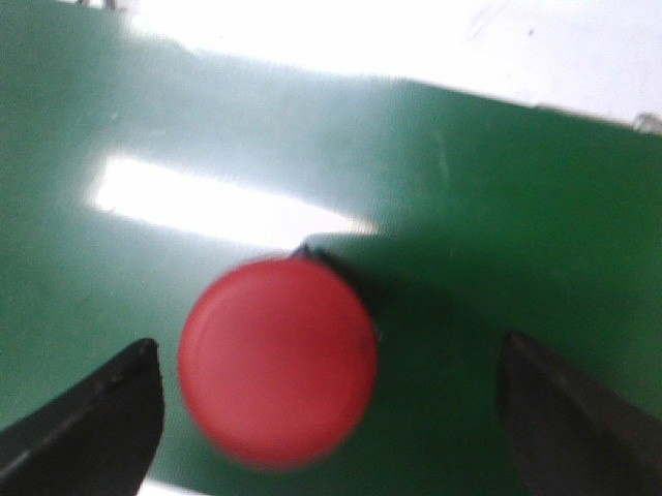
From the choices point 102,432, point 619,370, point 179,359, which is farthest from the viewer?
point 619,370

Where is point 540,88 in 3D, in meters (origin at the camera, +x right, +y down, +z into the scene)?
(0.100, -0.070, 0.242)

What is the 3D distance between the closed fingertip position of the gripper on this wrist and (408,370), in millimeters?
59

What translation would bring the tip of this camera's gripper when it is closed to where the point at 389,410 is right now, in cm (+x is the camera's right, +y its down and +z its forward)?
(1.7, 2.6, 5.2)

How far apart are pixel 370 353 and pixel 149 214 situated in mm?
100

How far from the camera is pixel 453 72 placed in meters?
0.245

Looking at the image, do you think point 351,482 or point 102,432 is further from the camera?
point 351,482

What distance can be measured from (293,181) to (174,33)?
66mm

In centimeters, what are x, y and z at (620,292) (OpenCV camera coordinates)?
(9.5, 1.9, 16.7)

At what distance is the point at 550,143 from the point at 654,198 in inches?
1.48

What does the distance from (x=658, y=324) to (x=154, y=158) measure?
17.6 centimetres

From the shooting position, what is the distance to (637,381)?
0.166m

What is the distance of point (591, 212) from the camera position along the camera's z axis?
169mm

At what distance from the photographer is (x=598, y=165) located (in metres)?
0.169

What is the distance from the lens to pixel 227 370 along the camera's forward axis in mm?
108

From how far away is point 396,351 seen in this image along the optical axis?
0.556 ft

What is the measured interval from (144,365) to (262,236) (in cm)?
7.7

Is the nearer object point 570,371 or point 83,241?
point 570,371

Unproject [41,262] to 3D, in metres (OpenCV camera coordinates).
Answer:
(-0.098, 0.009, 0.176)

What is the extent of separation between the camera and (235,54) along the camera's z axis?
17.7 centimetres

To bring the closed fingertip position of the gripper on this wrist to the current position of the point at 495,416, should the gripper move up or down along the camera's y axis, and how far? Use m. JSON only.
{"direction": "down", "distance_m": 0.027}

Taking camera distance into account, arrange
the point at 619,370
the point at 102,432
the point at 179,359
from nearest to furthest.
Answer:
1. the point at 102,432
2. the point at 179,359
3. the point at 619,370

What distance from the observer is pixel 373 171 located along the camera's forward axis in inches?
6.80

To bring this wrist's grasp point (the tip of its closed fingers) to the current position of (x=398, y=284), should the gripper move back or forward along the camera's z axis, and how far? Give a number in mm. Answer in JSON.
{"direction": "forward", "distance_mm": 54}

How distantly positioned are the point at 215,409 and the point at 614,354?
13.1 centimetres

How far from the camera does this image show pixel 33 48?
181 millimetres

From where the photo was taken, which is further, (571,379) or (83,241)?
(83,241)
